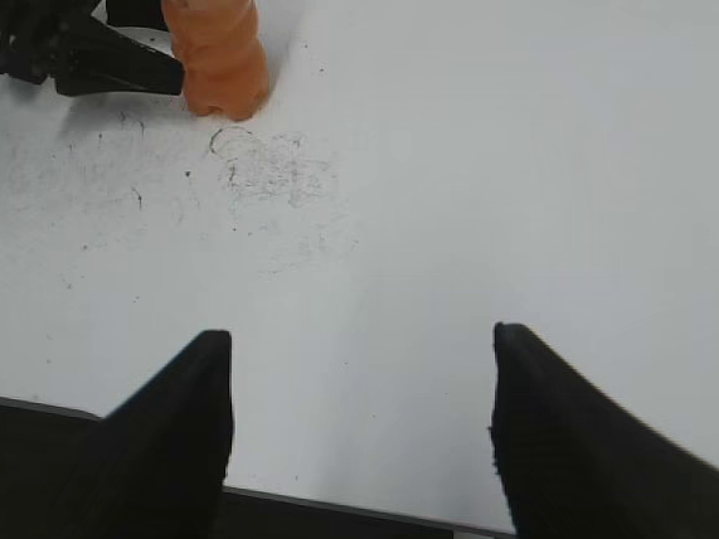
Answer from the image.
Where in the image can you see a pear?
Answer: I don't see any pear in this image.
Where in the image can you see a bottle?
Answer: x=215, y=45
